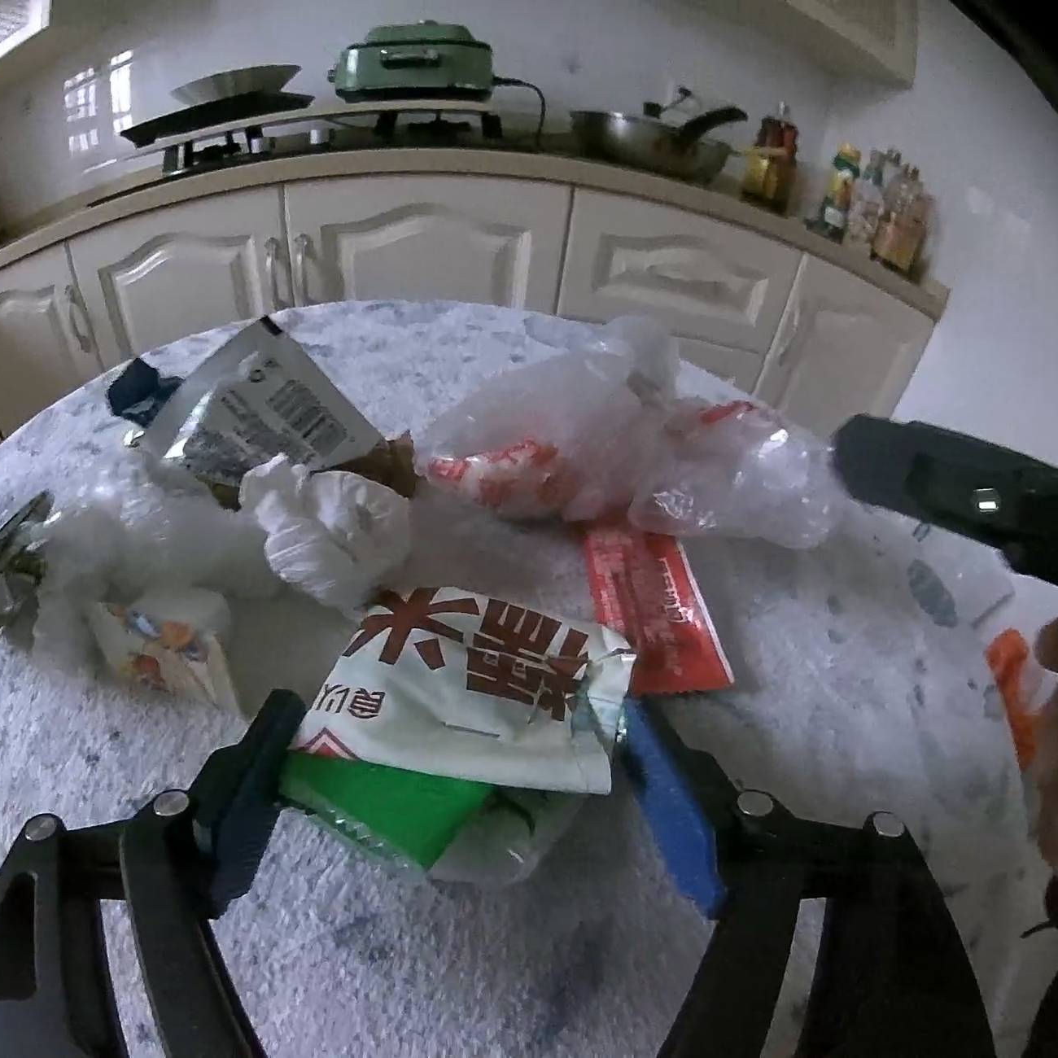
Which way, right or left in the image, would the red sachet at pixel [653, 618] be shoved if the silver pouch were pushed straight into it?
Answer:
right
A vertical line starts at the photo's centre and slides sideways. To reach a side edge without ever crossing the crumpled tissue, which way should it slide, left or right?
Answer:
right
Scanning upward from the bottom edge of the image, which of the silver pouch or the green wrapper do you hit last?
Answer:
the silver pouch
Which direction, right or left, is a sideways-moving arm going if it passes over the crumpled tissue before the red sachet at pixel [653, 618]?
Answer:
right
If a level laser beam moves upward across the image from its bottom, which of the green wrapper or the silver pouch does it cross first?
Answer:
the green wrapper
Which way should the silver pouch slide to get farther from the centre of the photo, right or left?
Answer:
left
